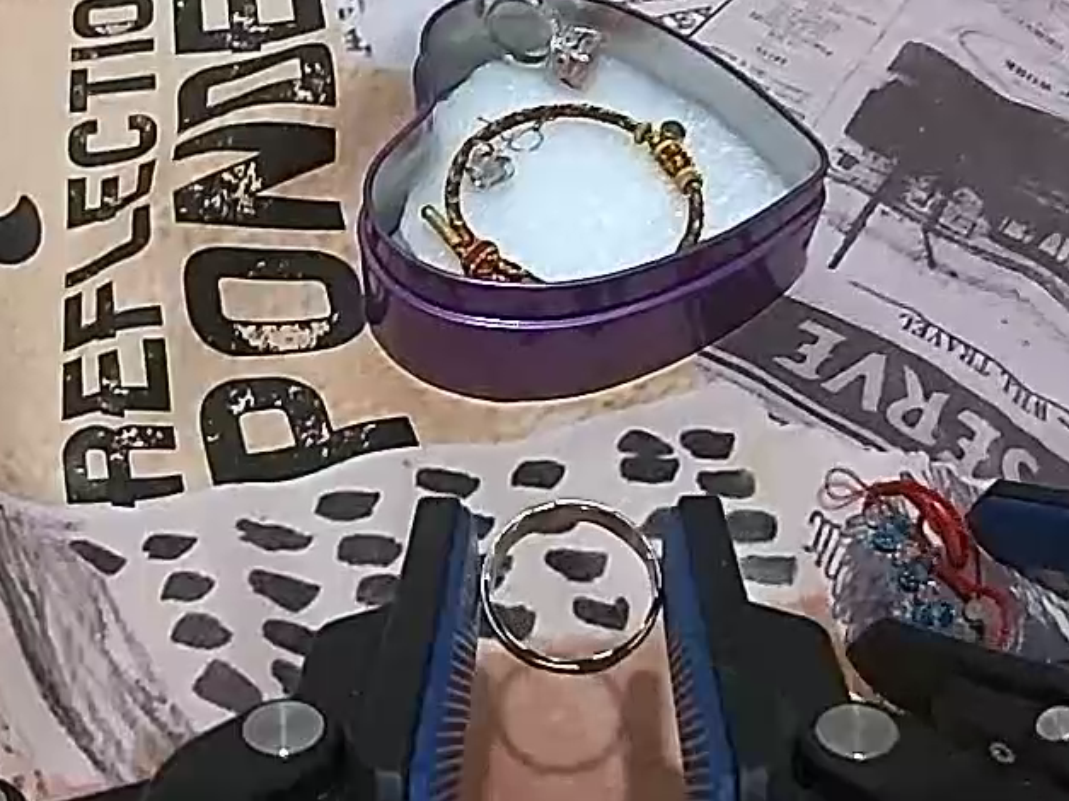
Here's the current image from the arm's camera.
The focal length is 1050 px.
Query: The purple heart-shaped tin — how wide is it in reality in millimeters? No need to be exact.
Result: 94
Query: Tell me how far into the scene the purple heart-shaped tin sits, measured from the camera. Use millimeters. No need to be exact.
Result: 203
